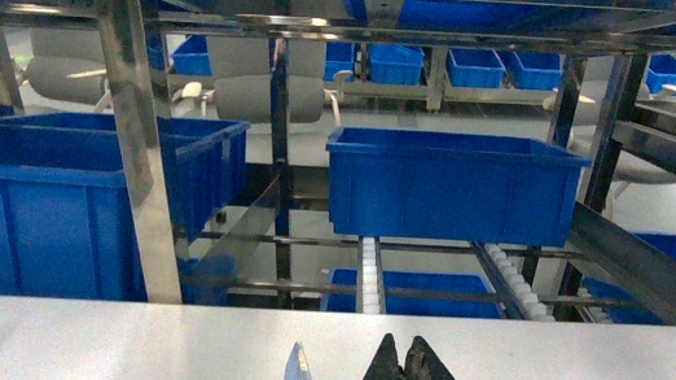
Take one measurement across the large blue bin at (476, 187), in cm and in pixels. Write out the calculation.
True size ≈ 44.1 cm
Edges: (330, 179), (576, 193)
Apparent size = √((576 - 330)² + (193 - 179)²) = 246 px
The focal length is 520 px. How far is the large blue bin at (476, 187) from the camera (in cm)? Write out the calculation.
Distance = focal length × true size / apparent size = 520 × 44.1 / 246 = 93.2 cm
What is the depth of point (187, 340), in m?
0.511
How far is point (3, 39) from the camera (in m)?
1.147
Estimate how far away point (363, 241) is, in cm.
97.0
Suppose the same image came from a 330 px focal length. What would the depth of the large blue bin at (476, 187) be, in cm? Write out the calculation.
Distance = focal length × true size / apparent size = 330 × 44.1 / 246 = 59.2 cm
